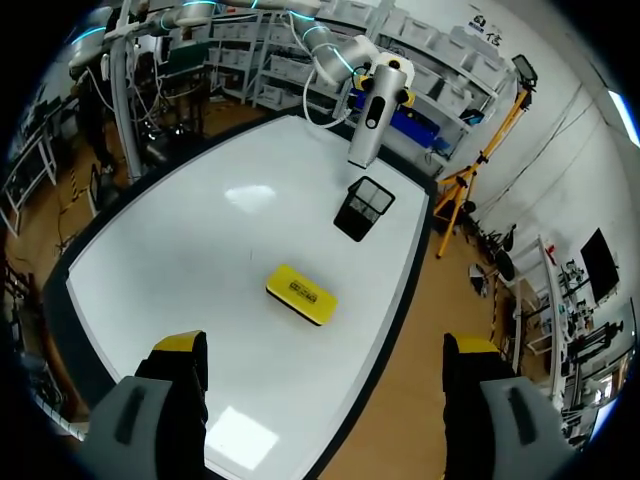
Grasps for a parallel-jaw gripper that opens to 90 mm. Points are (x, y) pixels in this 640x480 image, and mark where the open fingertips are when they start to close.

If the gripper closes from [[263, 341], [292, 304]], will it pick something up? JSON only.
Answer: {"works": false, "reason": "finger_hits_object"}

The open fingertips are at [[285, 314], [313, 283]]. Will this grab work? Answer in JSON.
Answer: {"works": true}

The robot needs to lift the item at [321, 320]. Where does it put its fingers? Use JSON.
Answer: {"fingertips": [[283, 316], [304, 274]]}

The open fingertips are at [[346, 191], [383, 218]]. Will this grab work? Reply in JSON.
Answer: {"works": true}

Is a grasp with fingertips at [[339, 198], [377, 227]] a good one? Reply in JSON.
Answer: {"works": true}

